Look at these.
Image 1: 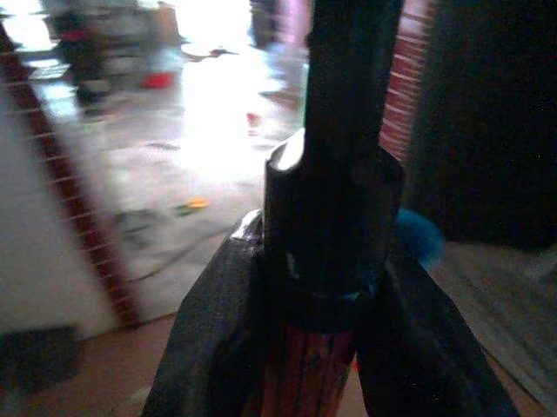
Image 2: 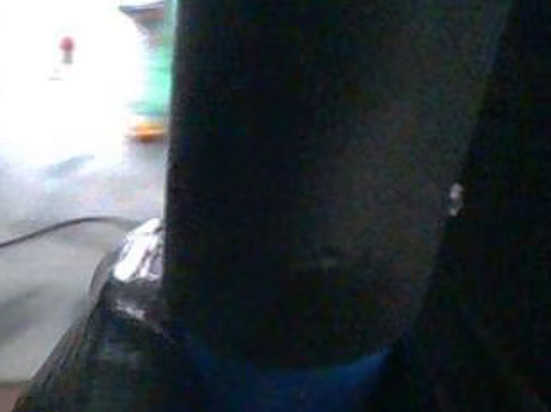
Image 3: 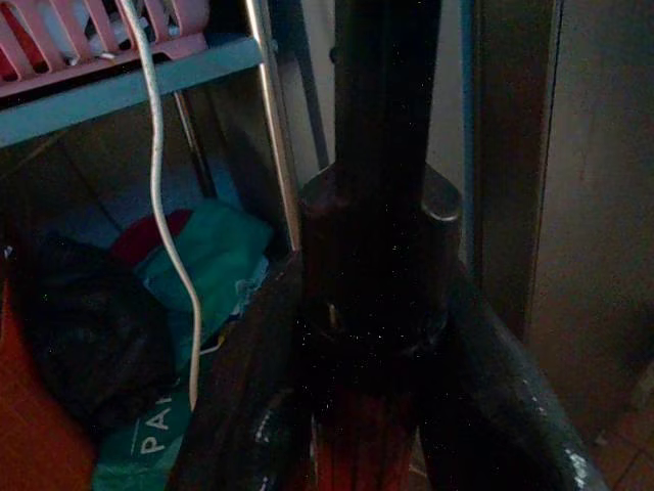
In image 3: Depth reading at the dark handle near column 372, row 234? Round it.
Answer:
Roughly 6 cm.
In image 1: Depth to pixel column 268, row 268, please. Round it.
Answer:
The depth is 7 cm.
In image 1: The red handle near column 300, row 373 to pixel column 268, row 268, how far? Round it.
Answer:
They're about 3 cm apart.
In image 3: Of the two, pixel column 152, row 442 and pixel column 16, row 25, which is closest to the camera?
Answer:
Pixel column 16, row 25, it seems.
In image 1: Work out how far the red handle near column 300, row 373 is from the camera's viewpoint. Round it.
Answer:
That's 8 cm.
